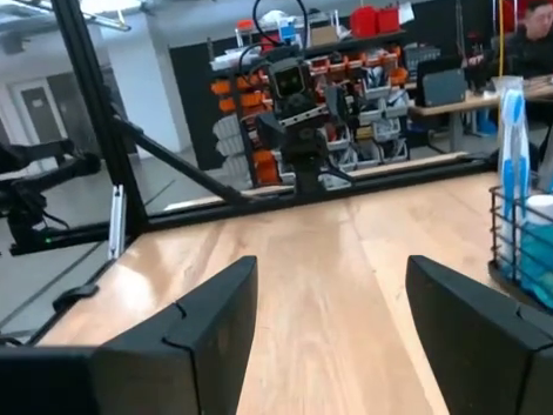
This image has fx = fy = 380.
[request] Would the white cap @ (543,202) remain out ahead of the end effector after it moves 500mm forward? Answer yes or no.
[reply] No
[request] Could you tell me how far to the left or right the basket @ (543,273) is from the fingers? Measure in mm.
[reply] Right: 206mm
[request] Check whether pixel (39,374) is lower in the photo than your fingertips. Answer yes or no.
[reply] Yes
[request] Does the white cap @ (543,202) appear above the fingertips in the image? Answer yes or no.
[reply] Yes
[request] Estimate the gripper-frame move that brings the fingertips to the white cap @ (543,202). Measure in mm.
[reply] Right: 206mm, down: 58mm and forward: 214mm
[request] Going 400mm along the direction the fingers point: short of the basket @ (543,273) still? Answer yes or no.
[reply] No
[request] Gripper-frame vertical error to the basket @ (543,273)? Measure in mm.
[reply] Down: 116mm
